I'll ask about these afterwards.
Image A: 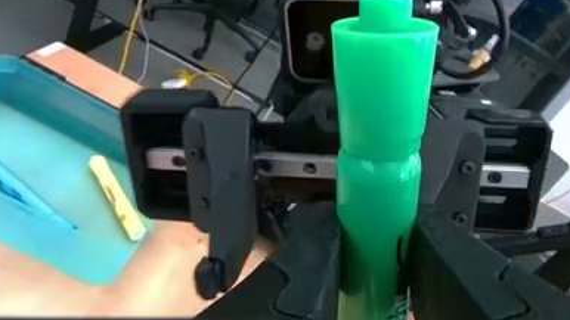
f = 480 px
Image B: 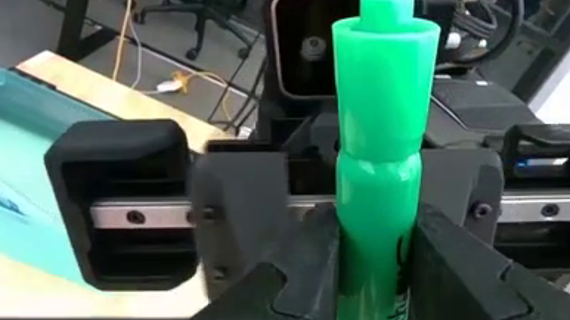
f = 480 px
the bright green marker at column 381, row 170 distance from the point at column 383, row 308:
1.2 inches.
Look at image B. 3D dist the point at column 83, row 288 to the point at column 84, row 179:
14.2 inches.
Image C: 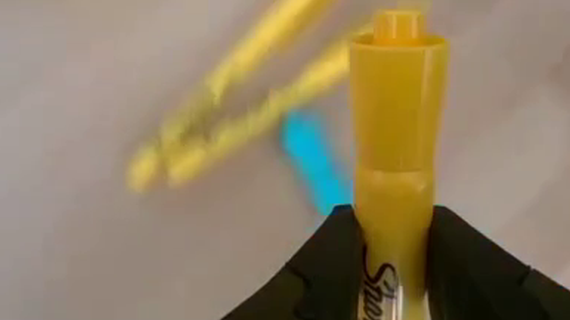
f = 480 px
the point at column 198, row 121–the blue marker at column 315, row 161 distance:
2.1 inches.
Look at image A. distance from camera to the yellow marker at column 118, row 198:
21.9 inches.
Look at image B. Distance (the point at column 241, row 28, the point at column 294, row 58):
113.5 inches.
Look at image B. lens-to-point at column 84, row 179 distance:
6.4 inches.
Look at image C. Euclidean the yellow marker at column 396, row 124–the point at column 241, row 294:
5.9 inches.
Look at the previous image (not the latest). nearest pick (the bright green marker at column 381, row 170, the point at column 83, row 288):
The bright green marker at column 381, row 170.
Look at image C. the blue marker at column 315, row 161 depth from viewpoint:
8.5 inches.
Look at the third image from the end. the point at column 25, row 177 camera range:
21.2 inches.
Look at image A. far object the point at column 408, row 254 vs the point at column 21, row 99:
The point at column 21, row 99.
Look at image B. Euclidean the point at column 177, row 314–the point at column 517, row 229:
15.9 inches.
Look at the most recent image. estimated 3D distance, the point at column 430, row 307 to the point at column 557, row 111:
8.6 inches.
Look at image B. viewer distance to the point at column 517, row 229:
6.6 inches.
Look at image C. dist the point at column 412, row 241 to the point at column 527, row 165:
7.6 inches.
